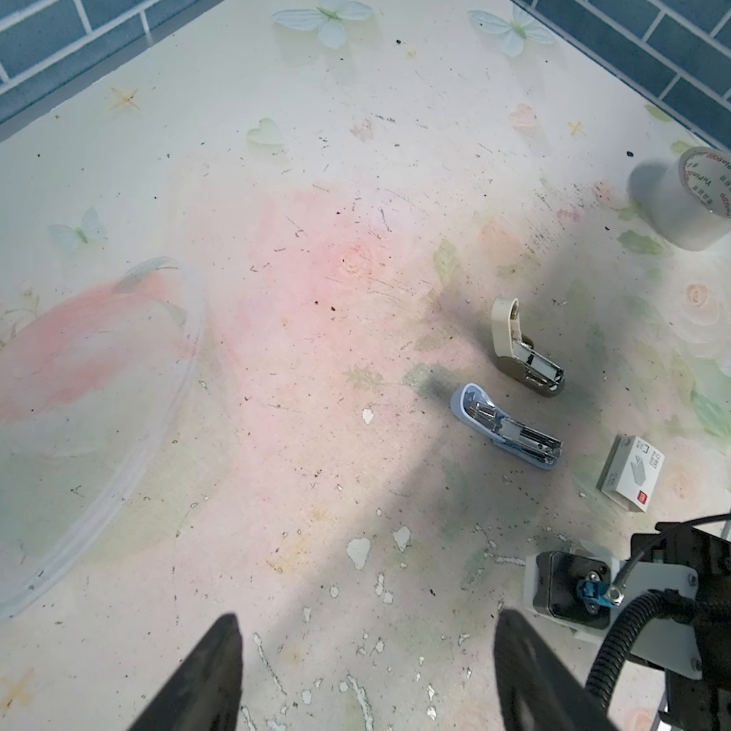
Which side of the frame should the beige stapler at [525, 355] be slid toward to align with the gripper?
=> left
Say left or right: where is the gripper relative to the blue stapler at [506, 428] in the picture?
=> left
